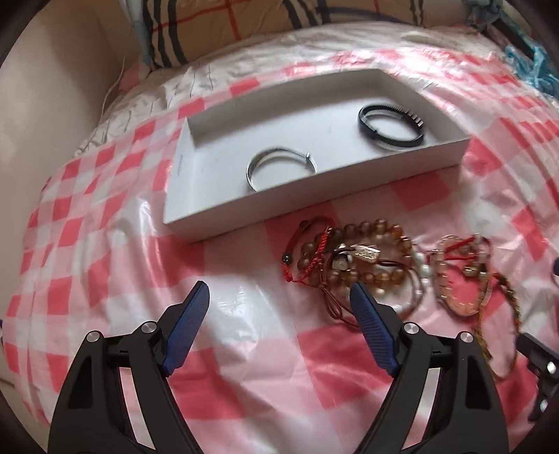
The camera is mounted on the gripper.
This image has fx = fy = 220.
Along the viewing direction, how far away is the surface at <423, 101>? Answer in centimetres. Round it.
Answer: 18 centimetres.
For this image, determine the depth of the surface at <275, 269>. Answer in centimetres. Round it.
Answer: 15 centimetres.
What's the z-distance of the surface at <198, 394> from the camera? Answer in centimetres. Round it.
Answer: 11 centimetres.
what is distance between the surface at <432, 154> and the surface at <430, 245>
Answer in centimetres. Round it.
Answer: 8 centimetres.
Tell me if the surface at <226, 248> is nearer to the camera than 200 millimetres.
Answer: Yes.
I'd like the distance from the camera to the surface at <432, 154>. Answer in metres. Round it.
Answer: 0.14 metres.
